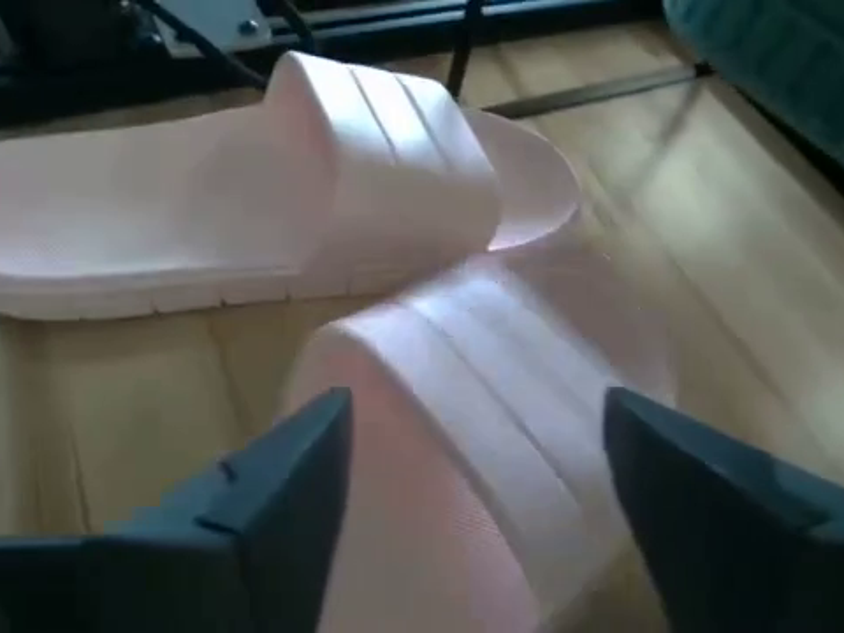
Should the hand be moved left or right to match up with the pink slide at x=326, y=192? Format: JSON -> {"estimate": "left"}
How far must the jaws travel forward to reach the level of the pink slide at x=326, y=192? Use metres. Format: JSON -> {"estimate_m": 0.118}
